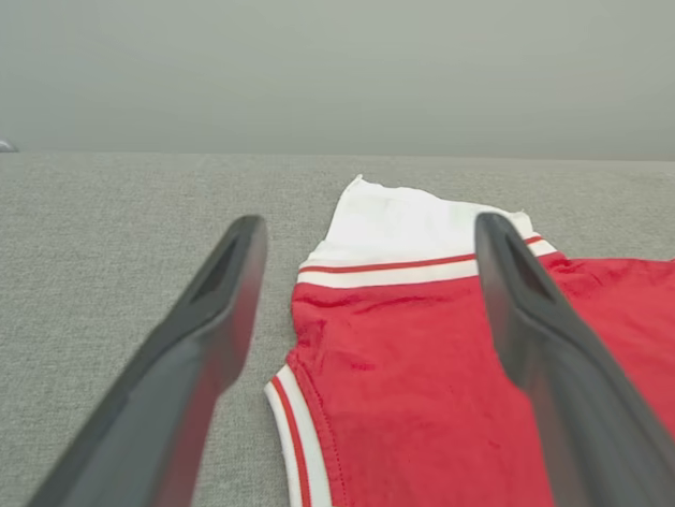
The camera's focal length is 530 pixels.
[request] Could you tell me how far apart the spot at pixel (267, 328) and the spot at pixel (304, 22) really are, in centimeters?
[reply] 41.4 centimeters
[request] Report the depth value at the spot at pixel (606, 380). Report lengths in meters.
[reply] 0.072 meters
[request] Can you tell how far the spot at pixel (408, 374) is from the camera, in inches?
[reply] 9.6 inches
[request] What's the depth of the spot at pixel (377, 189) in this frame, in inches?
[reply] 14.7 inches
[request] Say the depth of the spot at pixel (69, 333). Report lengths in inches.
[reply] 9.8 inches
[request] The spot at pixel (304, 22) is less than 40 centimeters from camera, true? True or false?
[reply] false
